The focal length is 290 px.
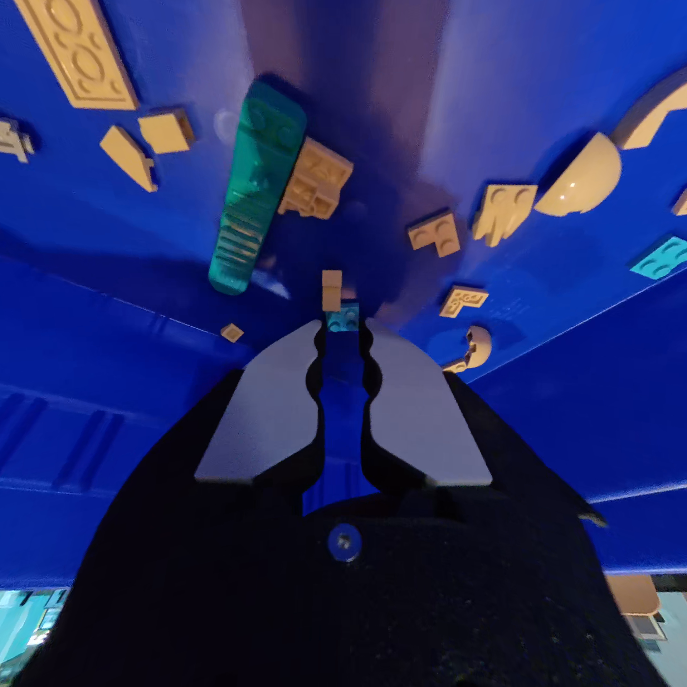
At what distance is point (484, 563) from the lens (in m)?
0.047

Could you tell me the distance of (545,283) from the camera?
5.04 inches

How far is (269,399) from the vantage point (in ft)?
0.274

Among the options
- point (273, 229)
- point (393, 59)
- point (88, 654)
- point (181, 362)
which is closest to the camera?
point (88, 654)

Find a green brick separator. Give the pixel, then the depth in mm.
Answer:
(256, 186), 86 mm

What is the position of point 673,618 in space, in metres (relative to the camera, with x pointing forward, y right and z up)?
(4.032, 4.618, -3.842)

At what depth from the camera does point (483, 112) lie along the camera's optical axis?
8.1 centimetres

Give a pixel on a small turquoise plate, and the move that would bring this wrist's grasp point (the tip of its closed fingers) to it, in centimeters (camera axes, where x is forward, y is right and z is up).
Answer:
(344, 316), offset (-0.9, 0.0, 0.3)

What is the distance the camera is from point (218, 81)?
0.075 m

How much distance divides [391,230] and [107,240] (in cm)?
10.8

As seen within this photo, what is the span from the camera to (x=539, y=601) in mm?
43

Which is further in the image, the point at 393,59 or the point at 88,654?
the point at 393,59

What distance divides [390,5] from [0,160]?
11.9 centimetres

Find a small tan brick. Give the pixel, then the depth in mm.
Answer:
[331, 290], 121 mm

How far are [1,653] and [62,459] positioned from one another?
5140mm

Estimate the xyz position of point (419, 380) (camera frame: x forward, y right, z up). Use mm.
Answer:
(91, 24, -12)

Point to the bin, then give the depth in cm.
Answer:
[557,409], 14.6 cm

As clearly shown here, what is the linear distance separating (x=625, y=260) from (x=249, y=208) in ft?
0.493

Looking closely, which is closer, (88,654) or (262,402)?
(88,654)

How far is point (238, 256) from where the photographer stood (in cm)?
10.8

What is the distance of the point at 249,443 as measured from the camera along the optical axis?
0.232 feet
